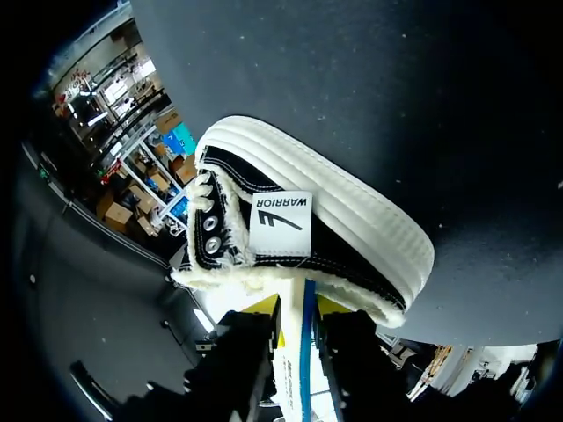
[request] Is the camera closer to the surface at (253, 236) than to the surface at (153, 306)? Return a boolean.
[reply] True
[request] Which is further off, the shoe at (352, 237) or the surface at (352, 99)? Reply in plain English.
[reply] Comparing the shoe at (352, 237) with the surface at (352, 99), the object at greater depth is the shoe at (352, 237).
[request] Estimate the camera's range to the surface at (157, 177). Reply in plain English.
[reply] Relative to the camera, the surface at (157, 177) sits at a depth of 2.025 m.
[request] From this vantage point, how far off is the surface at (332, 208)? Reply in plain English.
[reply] The surface at (332, 208) appears at a camera distance of 0.096 m.
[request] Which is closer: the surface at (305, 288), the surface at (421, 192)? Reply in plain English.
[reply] Between the surface at (305, 288) and the surface at (421, 192), the one more in the foreground is the surface at (421, 192).
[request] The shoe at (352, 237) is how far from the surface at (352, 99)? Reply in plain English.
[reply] The distance of the surface at (352, 99) from the shoe at (352, 237) is about 0.066 m.
